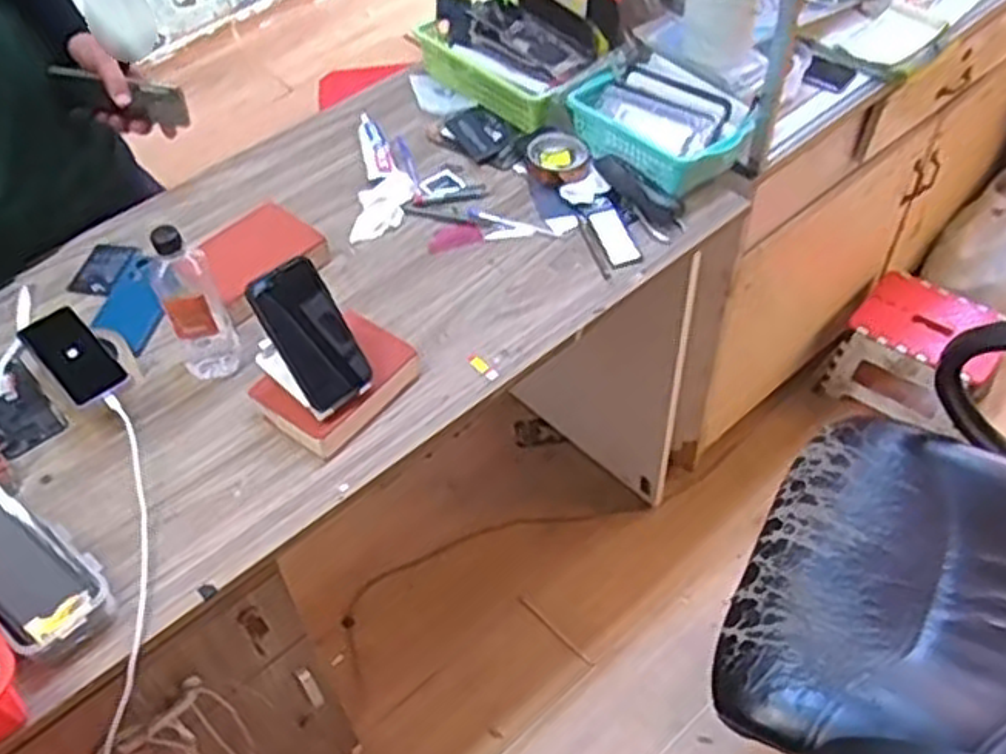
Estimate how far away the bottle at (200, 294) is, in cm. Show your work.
Opposite edges: (158, 225), (223, 378)
Real size across the view ≈ 18.2 cm
Size in the image = sqrt((223 - 158)^2 + (378 - 225)^2) = 166 px
Focal length ≈ 930 px
Distance from the camera = focal length * real size / size in the image = 930 * 18.2 / 166 = 102.0 cm
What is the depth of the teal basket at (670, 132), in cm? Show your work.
Opposite edges: (582, 83), (735, 164)
Real size across the view ≈ 23.8 cm
Size in the image = sqrt((735 - 582)^2 + (164 - 83)^2) = 173 px
Distance from the camera = focal length * real size / size in the image = 930 * 23.8 / 173 = 127.9 cm
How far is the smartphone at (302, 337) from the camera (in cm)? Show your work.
Opposite edges: (266, 273), (340, 408)
Real size across the view ≈ 16.0 cm
Size in the image = sqrt((340 - 266)^2 + (408 - 273)^2) = 154 px
Distance from the camera = focal length * real size / size in the image = 930 * 16.0 / 154 = 96.6 cm
